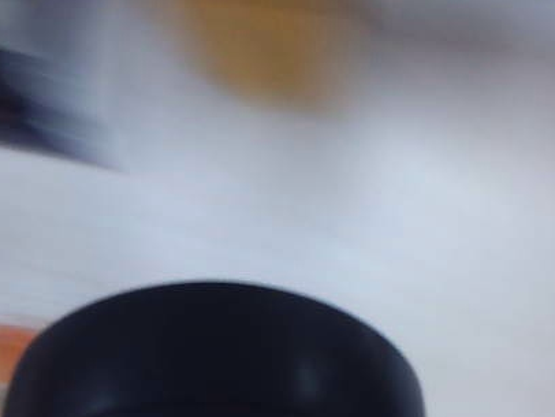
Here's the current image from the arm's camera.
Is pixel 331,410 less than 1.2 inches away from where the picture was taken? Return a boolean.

false

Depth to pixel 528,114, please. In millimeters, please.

Pixel 528,114 sits about 295 millimeters away.

